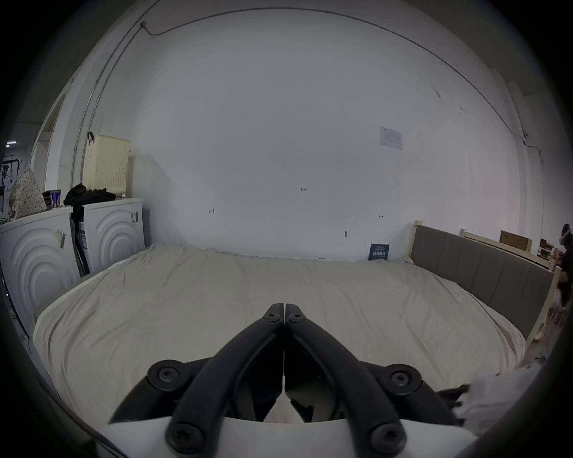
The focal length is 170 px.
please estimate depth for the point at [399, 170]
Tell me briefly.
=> That's 1.096 meters.
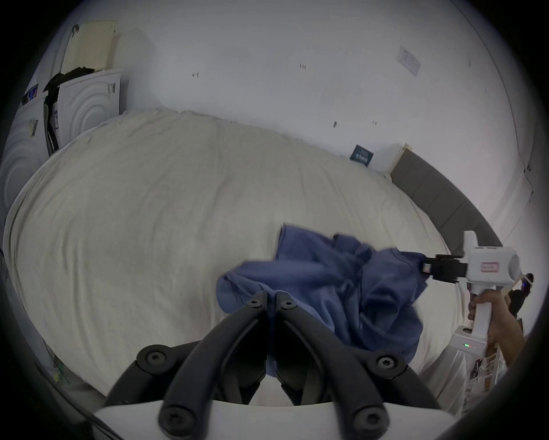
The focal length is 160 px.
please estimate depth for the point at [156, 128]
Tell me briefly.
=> That's 0.477 meters.
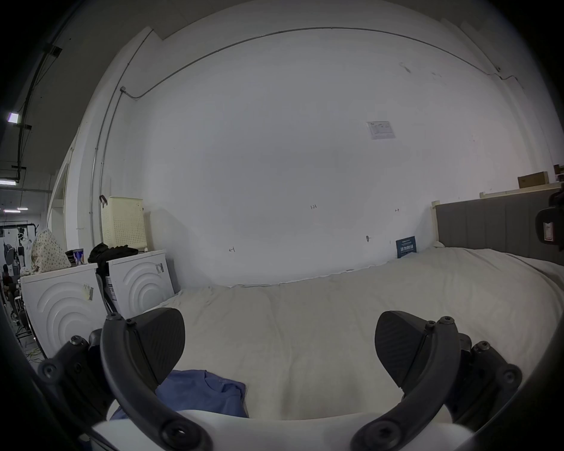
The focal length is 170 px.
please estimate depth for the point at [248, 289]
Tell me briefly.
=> That's 1.015 meters.
